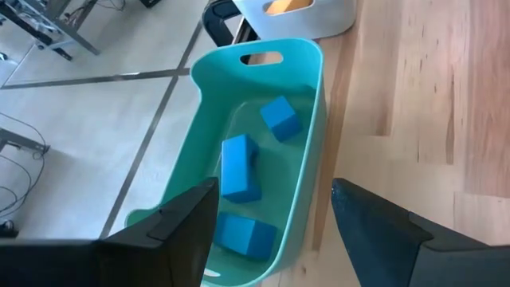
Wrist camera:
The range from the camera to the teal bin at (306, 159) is 16.8 centimetres.
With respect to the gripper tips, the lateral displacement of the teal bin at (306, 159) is 2.2 centimetres to the right.
